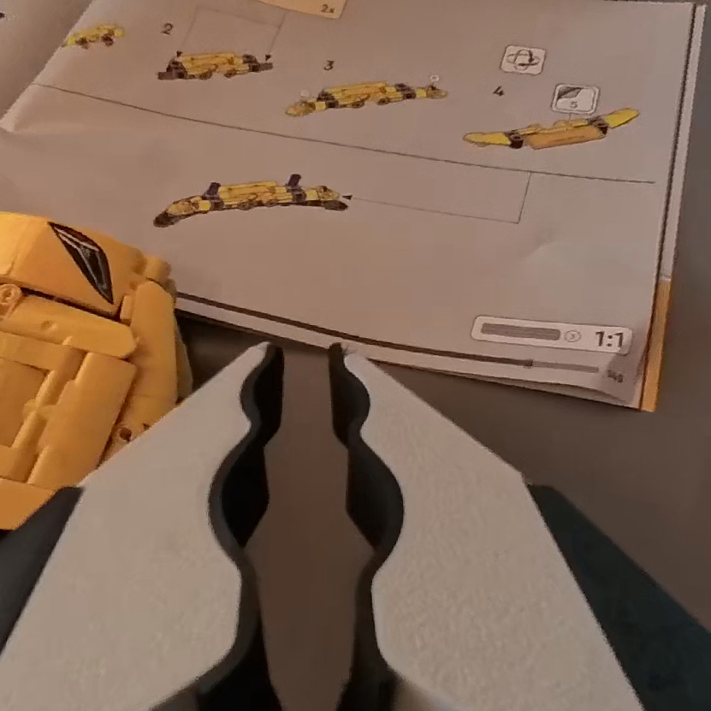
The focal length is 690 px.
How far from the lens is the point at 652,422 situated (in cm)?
20.1

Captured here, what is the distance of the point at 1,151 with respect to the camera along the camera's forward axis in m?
0.277

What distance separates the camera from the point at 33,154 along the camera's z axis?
0.904ft

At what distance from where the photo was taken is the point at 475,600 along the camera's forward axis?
0.251ft

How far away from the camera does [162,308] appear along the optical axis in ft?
0.664
